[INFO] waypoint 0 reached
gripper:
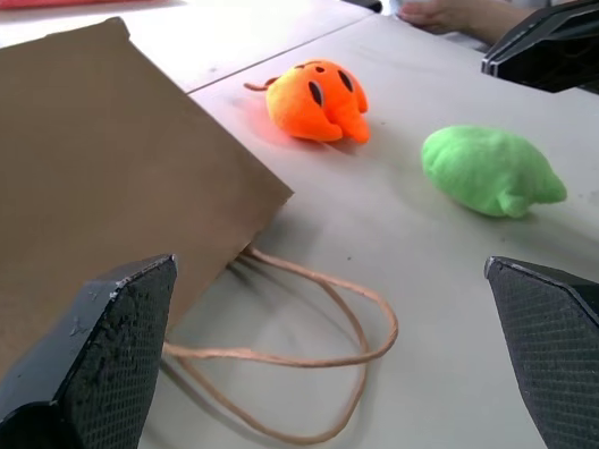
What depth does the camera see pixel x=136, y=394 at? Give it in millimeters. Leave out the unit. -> 74
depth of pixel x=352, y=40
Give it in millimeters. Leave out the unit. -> 583
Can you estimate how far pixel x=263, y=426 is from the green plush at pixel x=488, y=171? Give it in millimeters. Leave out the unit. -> 223
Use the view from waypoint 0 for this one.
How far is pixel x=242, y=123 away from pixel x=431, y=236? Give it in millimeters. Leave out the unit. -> 172
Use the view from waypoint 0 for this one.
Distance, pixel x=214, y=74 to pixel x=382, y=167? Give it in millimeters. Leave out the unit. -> 183
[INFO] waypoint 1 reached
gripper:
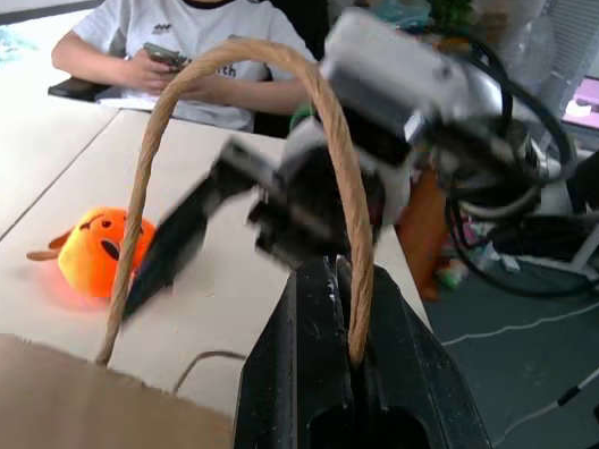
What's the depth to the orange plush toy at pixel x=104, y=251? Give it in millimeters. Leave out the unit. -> 342
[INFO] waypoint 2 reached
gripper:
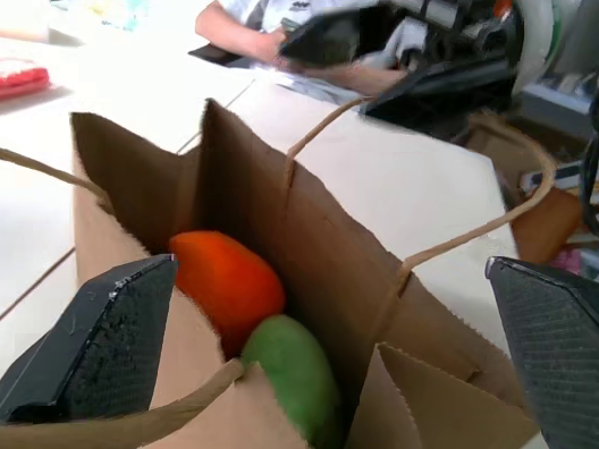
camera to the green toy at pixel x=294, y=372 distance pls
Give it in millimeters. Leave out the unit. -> 177
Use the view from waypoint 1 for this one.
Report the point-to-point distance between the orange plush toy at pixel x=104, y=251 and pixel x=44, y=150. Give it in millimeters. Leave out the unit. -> 272
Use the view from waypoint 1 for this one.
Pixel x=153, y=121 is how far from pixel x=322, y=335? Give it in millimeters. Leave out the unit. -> 62
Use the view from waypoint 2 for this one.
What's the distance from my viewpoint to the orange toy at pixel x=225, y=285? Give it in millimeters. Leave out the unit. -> 211
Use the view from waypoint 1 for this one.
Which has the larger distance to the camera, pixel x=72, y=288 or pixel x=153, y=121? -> pixel x=72, y=288
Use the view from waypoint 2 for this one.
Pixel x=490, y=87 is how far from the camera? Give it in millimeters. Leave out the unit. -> 211
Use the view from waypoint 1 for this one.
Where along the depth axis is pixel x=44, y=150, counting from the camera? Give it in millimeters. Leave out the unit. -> 535
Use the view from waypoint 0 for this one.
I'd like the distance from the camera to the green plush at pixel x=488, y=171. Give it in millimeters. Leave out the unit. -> 305
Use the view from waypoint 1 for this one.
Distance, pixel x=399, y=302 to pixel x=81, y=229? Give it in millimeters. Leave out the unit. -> 336
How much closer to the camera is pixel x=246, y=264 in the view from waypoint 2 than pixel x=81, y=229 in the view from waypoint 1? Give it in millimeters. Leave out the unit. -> 129
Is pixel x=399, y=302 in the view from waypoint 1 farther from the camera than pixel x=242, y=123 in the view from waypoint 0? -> No
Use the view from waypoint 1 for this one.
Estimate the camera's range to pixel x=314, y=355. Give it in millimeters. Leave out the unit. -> 63
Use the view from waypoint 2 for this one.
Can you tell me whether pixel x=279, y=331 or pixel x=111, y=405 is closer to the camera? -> pixel x=111, y=405
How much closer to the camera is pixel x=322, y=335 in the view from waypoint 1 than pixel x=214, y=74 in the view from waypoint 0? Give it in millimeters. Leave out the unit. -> 352
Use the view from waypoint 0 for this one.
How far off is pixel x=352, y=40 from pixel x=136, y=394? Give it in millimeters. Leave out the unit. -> 582
